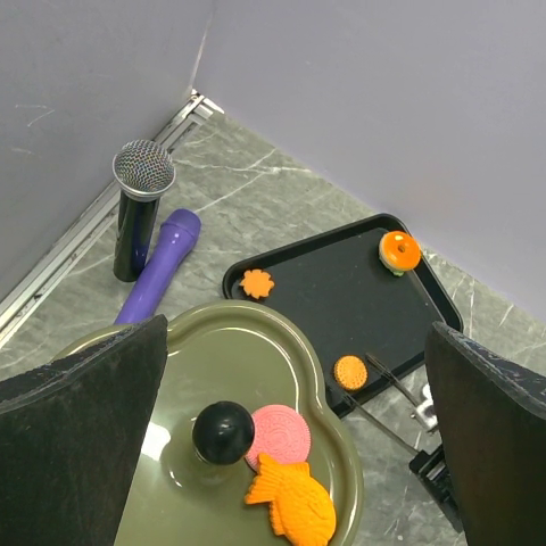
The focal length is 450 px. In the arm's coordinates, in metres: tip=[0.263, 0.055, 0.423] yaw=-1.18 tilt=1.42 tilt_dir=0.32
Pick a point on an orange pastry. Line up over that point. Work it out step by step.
Orange pastry: at (303, 512)
Where the gripper would land: (196, 419)
Error right in the image ~ 0.063 m
Error up in the image ~ -0.050 m
Image right, in the arm's axes = (cos(yaw), sin(yaw)) = (cos(-1.18), sin(-1.18)) = (0.381, -0.925)
Image up, in the arm's axes = (-sin(yaw), cos(yaw)) = (0.925, 0.381)
Move = error right * image right + error up * image up = 0.063 * (0.381, -0.925) + (-0.050) * (0.925, 0.381) = (-0.022, -0.077) m
Goal = tip + move = (0.263, 0.055) + (-0.022, -0.077) = (0.241, -0.022) m
Length of the move = sqrt((-0.022)**2 + (-0.077)**2) = 0.080 m
Lined up before moving (within 0.02 m)? 0.080 >= 0.02, so no
